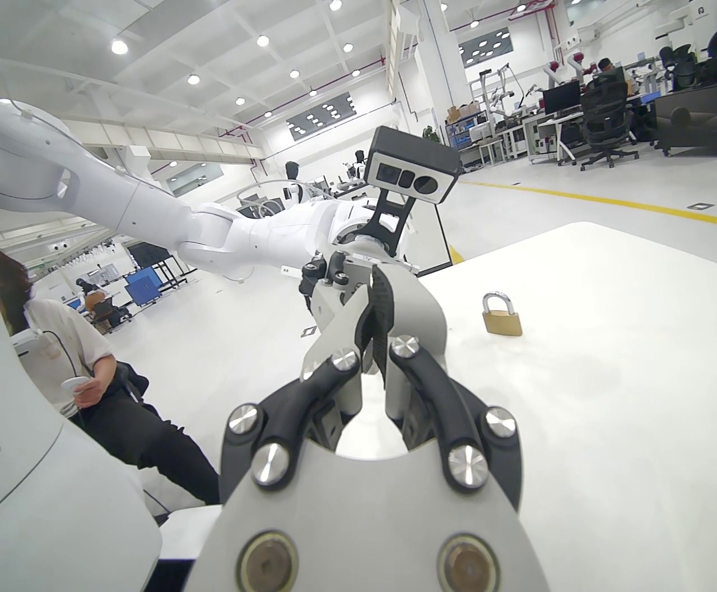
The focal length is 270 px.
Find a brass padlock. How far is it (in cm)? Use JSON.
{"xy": [503, 317], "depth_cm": 34.7}
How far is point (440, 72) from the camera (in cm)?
517.3
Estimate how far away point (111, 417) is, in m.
0.796
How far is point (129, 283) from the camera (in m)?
5.035
